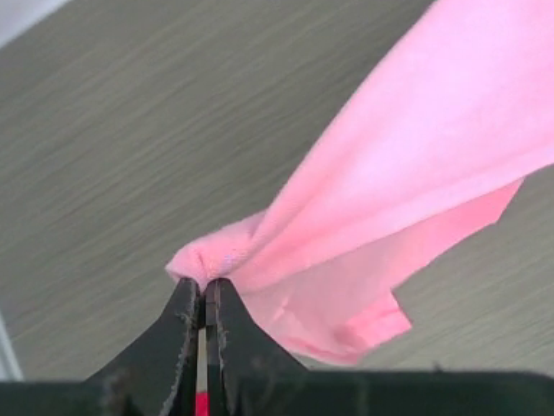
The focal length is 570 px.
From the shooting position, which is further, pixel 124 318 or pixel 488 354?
pixel 124 318

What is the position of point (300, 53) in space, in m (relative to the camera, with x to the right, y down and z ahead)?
(0.023, -0.162, 0.600)

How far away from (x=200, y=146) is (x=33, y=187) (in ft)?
0.68

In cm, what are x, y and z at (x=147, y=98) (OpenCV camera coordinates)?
(-14.6, -12.3, 62.6)

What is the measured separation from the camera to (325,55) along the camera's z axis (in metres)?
0.59

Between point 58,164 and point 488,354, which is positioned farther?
point 58,164

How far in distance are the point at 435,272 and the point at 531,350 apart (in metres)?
0.10

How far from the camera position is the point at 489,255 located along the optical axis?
53.0 centimetres

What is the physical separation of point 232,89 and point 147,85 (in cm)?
10.1

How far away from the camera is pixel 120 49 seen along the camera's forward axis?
0.64 meters

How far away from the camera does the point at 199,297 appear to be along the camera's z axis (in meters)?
0.12

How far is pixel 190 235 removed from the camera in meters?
0.59

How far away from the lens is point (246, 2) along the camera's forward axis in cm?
62.3

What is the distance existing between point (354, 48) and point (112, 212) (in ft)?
1.02

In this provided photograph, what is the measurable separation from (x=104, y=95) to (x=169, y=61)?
86 mm

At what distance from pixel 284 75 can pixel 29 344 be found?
405mm

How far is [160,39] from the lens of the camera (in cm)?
63.6

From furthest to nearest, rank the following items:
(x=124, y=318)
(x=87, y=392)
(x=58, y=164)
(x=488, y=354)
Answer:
(x=58, y=164) → (x=124, y=318) → (x=488, y=354) → (x=87, y=392)

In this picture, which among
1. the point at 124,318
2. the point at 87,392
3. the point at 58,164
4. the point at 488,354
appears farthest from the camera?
the point at 58,164

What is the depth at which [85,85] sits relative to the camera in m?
0.65

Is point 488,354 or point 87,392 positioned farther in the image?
point 488,354

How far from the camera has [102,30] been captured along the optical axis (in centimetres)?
65.3

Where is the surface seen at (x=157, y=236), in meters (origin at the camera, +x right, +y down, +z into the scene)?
(-0.128, 0.031, 0.595)
